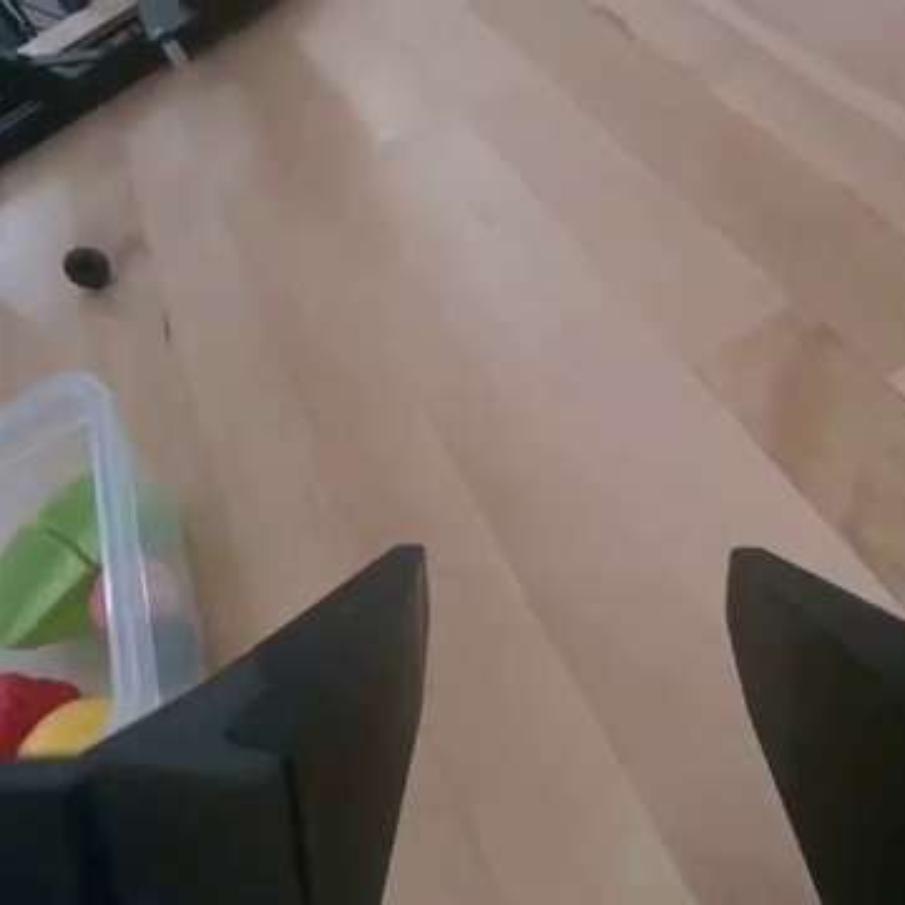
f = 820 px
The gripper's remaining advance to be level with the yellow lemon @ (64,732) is 12 cm.
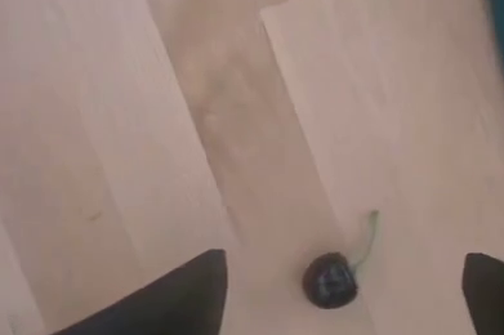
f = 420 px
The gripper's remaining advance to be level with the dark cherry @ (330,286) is 7 cm.
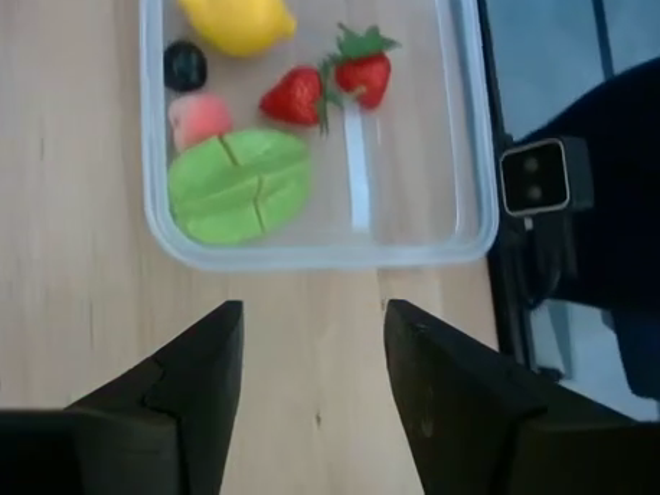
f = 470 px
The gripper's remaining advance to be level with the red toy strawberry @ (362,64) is 20 cm.
